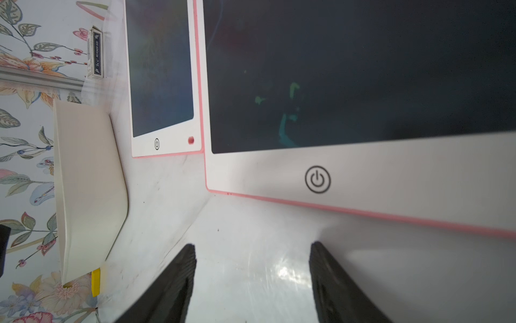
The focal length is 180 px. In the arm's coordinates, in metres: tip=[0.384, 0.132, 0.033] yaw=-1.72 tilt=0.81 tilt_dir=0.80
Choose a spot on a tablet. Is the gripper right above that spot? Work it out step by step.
Tablet: pixel (160, 35)
Where the gripper would land: (276, 242)
Gap right in the picture ≈ -0.147 m
Gap up in the picture ≈ 0.169 m
Picture right, in the arm's axes = (cos(yaw), sin(yaw)) = (cos(-1.72), sin(-1.72)) = (-0.149, -0.989)
Picture up, in the arm's axes = (-sin(yaw), cos(yaw)) = (0.989, -0.149)
Move = gap right × picture right + gap up × picture up = -0.147 × (-0.149, -0.989) + 0.169 × (0.989, -0.149) = (0.189, 0.120) m
New position = tip + move = (0.384, 0.132) + (0.189, 0.120) = (0.573, 0.252) m
Length of the move = √(0.189² + 0.120²) = 0.224 m
Lined up (within 0.02 m)? 0.224 ≥ 0.02, so no
